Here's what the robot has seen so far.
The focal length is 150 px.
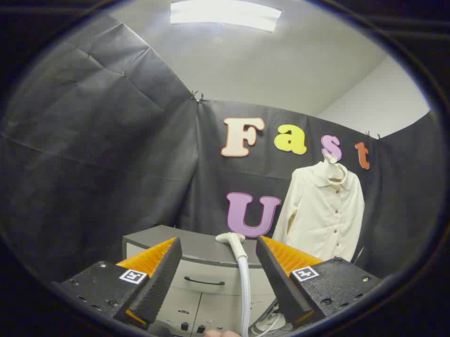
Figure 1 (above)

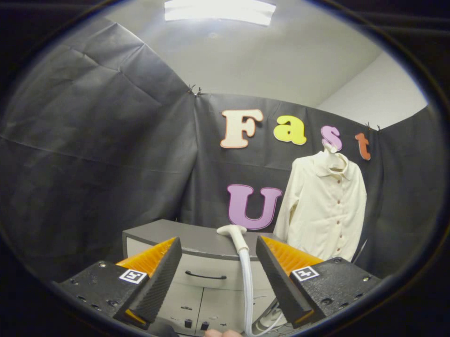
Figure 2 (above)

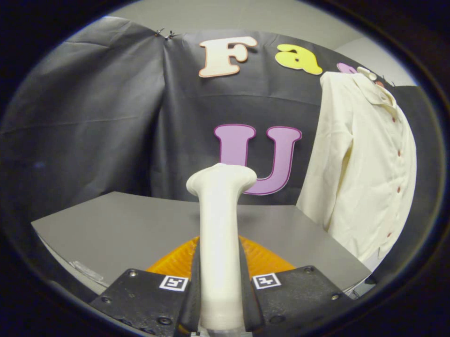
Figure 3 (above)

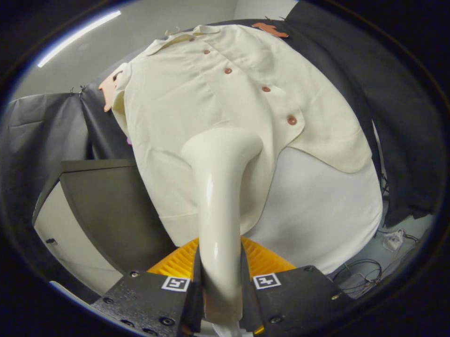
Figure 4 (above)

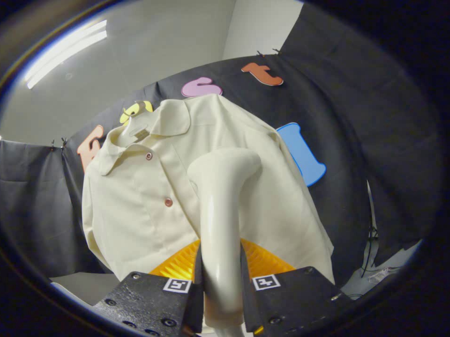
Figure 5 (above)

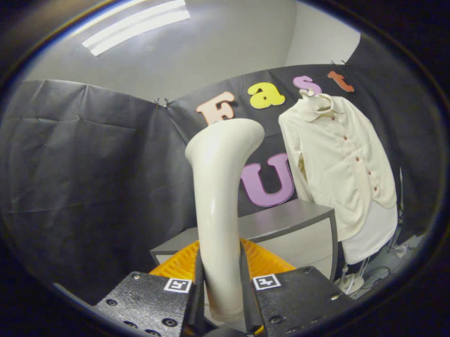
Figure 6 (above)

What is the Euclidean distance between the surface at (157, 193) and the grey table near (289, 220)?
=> Approximately 54.5cm.
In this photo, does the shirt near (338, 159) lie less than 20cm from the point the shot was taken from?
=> no
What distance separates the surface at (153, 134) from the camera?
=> About 78.8cm.
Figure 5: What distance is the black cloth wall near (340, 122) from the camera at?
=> Approximately 56.0cm.
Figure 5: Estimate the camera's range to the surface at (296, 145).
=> 59.6cm.
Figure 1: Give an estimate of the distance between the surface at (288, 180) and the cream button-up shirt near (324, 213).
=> The distance is about 38.7cm.
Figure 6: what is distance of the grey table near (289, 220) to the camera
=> Looks like 34.2cm.
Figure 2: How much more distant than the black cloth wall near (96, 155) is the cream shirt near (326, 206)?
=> Something like 11.8cm.
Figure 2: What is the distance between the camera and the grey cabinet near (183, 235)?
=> Looks like 44.0cm.
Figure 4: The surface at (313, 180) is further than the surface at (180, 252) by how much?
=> Roughly 8.9cm farther from the camera.
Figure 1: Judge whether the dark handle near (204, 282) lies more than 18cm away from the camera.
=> yes
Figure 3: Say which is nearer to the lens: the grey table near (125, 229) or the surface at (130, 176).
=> The grey table near (125, 229) is nearer the lens.
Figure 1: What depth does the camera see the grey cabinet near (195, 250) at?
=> Approximately 37.0cm.
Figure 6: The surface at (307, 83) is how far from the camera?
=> It's 81.9cm away.
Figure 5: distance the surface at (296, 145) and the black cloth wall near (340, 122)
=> Around 30.0cm, point to point.
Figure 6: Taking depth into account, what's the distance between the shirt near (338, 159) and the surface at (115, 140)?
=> ~88.3cm
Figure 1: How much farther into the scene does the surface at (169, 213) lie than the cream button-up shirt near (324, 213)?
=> Around 17.1cm deeper.
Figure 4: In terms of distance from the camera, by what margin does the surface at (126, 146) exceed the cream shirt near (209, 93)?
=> Roughly 38.5cm farther from the camera.
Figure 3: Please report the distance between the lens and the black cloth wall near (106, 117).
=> Its depth is about 33.2cm.
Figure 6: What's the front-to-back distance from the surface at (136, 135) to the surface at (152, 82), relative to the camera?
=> I'd say 67.8cm.
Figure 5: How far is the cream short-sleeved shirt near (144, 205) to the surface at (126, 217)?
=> Estimated: 4.6cm.
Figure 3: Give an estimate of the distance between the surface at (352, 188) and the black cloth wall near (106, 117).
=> That's roughly 62.3cm.
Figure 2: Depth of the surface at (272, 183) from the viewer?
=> The surface at (272, 183) sits about 83.3cm away.
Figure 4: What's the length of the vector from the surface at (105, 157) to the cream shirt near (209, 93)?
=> Roughly 69.9cm.
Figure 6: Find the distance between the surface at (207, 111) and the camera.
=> It's about 93.4cm away.
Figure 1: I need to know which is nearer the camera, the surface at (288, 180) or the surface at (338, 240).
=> Should be the surface at (338, 240).
